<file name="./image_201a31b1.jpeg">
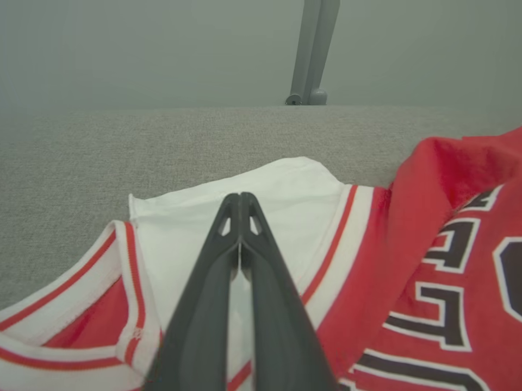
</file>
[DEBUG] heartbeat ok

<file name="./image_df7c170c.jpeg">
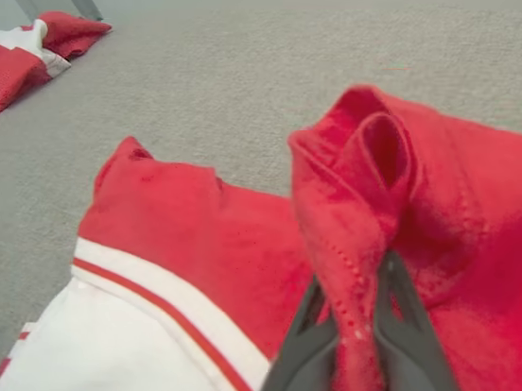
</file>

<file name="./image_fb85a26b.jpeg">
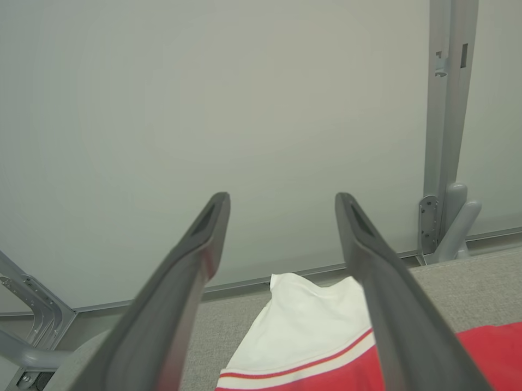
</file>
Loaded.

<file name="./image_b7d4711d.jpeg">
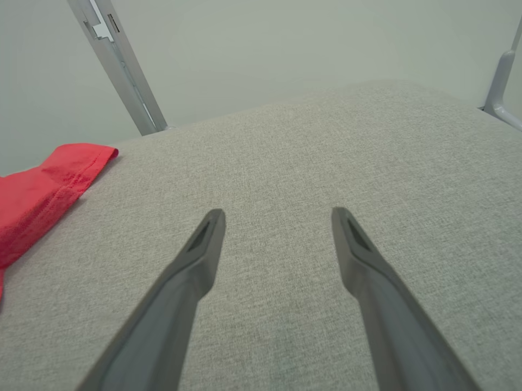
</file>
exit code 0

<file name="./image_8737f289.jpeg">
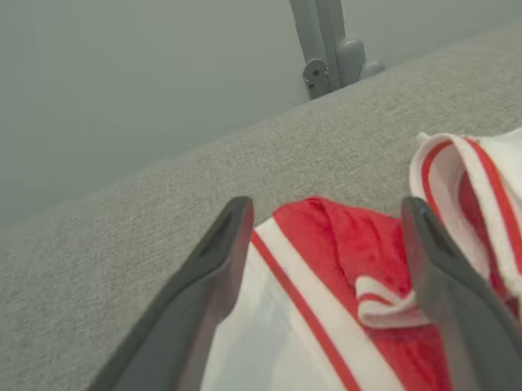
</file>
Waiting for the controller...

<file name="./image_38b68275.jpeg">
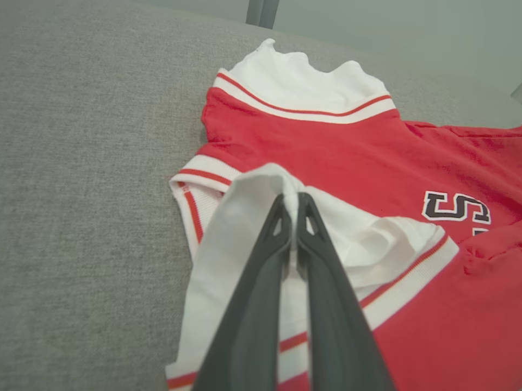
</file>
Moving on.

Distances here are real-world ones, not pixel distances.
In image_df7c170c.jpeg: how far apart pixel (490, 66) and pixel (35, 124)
approximately 34.3 cm

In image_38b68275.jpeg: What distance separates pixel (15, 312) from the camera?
approximately 10.0 cm

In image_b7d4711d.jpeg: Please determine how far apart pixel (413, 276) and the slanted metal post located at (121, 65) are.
approximately 65.5 cm

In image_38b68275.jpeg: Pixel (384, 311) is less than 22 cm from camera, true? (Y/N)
Y

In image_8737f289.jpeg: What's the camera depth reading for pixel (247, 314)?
approximately 12.3 cm

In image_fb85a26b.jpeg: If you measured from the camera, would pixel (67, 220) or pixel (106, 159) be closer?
pixel (106, 159)

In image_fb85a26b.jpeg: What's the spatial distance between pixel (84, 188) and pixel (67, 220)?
approximately 9.2 cm

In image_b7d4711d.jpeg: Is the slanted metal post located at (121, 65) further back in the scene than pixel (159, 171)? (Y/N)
Y

